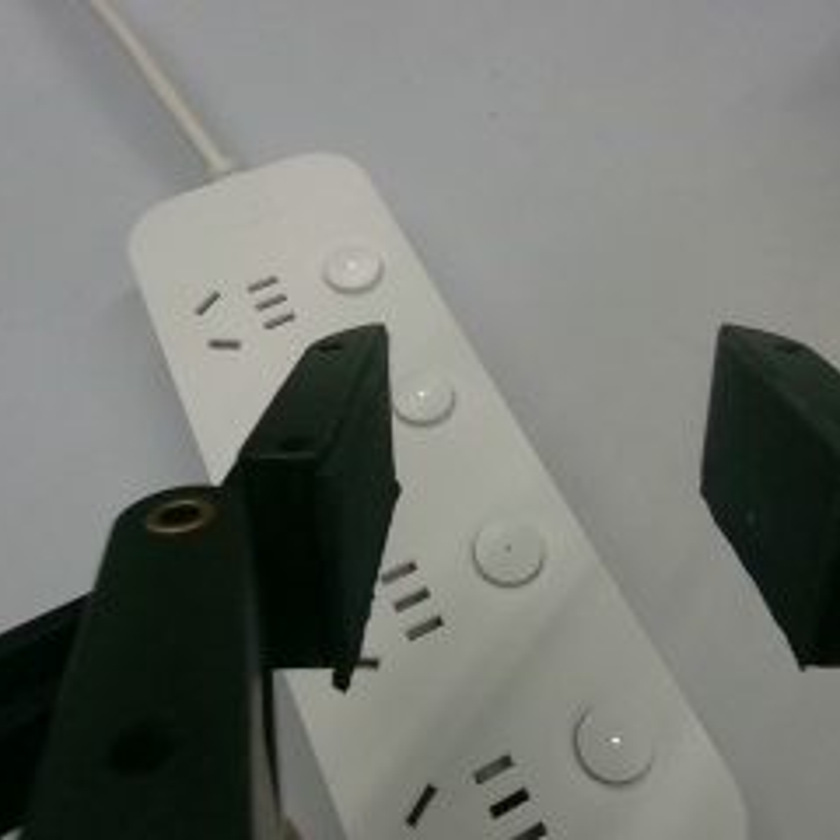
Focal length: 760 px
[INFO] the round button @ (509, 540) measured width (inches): 0.5
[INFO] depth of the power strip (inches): 5.7
